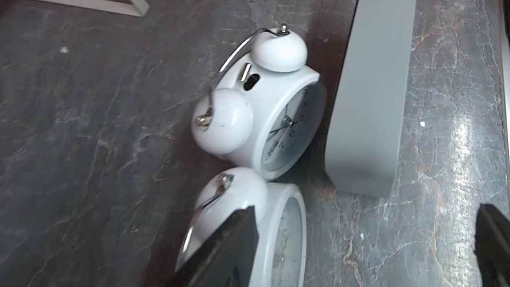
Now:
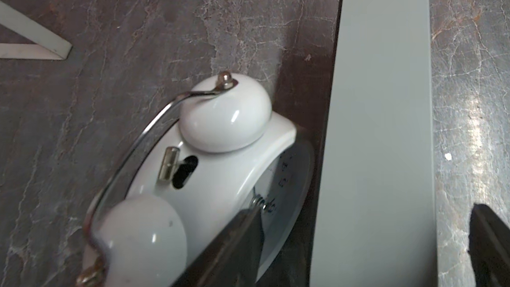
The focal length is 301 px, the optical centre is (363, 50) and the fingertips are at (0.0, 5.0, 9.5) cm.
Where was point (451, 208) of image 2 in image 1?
[420, 159]
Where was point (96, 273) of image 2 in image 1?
[207, 118]
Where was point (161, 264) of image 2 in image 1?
[240, 125]
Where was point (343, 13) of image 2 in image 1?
[359, 6]
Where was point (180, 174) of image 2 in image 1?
[248, 82]
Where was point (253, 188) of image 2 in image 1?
[288, 104]
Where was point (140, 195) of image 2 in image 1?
[225, 88]
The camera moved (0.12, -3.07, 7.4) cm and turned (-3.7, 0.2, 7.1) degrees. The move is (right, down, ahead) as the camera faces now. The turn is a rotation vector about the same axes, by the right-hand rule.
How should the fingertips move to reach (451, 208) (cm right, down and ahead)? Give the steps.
Match in image 1: (420, 159)
Lens distortion: small
Without the rotation = (420, 159) rotated by (3.7, -0.2, -7.1) degrees = (429, 130)
Disparity in y = 130 - 208 = -78 px
Pixels from centre = 130 - 50 = 80 px
Depth = (focal length * move down - pixels from centre * move ahead) / disparity = (301 * (-3.07) - 80 * 7.4) / (-78) = (-924.07 - 592) / (-78) = -1516.07 / (-78) = 19.4 cm
Right of the camera: about 5.7 cm
Down from the camera: about 9.6 cm
Offset = (right, down, depth) - fingertips = (5.7, 9.6, 19.4) - (0.0, 5.0, 9.5) = (5.7, 4.6, 9.9) cm
If I closed now, would that point be between the fingertips? no
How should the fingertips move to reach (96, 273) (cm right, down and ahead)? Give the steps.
Match in image 1: (207, 118)
Lens distortion: small
Without the rotation = (207, 118) rotated by (3.7, -0.2, -7.1) degrees = (216, 116)
Disparity in y = 116 - 273 = -157 px
Pixels from centre = 116 - 50 = 66 px
Depth = (focal length * move down - pixels from centre * move ahead) / disparity = (301 * (-3.07) - 66 * 7.4) / (-157) = (-924.07 - 488.4) / (-157) = -1412.47 / (-157) = 9.0 cm
Right of the camera: about -8.0 cm
Down from the camera: about 6.3 cm
Offset = (right, down, depth) - fingertips = (-8.0, 6.3, 9.0) - (0.0, 5.0, 9.5) = (-8.0, 1.3, -0.5) cm
If I closed now, would that point be between the fingertips? no
